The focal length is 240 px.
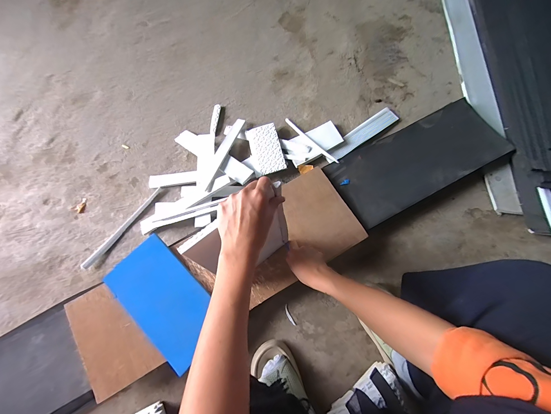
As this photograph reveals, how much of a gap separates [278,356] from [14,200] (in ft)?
2.861

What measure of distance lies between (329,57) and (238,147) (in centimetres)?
48.2

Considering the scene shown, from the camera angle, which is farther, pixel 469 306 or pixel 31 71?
pixel 31 71

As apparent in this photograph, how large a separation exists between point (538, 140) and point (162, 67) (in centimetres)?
110.7

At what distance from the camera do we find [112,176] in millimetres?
737

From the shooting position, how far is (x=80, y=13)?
96.3 cm

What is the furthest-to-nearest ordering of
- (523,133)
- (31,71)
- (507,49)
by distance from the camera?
(31,71)
(507,49)
(523,133)

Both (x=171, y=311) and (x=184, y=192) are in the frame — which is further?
(x=184, y=192)

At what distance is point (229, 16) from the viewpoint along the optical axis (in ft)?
3.048

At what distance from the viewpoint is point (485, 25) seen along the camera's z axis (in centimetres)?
79.1

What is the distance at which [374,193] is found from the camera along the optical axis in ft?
2.165

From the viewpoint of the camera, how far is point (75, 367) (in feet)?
1.763

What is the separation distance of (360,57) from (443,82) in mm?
294

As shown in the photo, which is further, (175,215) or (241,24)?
(241,24)

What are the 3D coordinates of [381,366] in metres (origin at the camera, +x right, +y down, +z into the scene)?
(0.241, 0.361, 0.547)

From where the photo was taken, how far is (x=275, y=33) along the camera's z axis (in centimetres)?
91.3

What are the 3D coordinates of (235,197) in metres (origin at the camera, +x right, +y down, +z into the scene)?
(-0.053, -0.013, 0.317)

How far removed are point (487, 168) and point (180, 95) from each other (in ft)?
3.260

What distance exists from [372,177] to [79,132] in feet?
3.035

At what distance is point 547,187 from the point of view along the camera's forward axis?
582 millimetres

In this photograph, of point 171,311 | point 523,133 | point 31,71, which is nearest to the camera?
point 171,311

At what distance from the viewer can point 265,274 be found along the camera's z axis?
587mm

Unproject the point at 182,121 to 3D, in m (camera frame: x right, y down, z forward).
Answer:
(-0.305, -0.281, 0.796)
